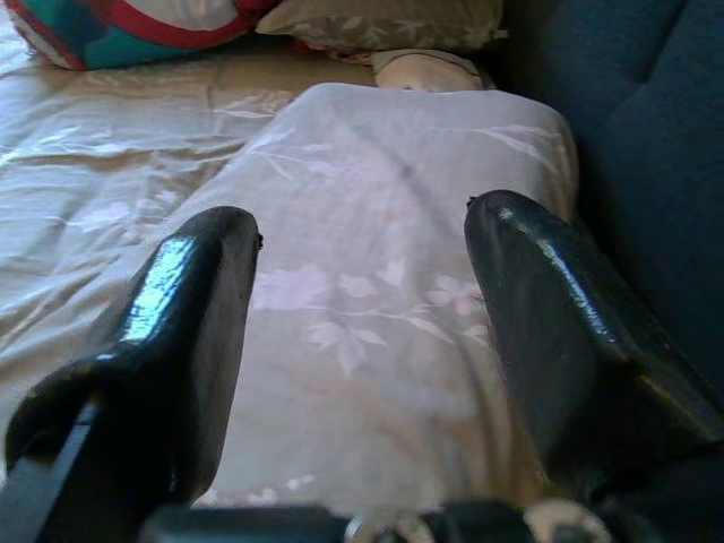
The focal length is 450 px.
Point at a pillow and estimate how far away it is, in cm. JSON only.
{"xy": [84, 34], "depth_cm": 79.6}
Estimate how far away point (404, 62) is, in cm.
78.0
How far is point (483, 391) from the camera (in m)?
0.270
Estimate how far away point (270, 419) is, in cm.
26.5
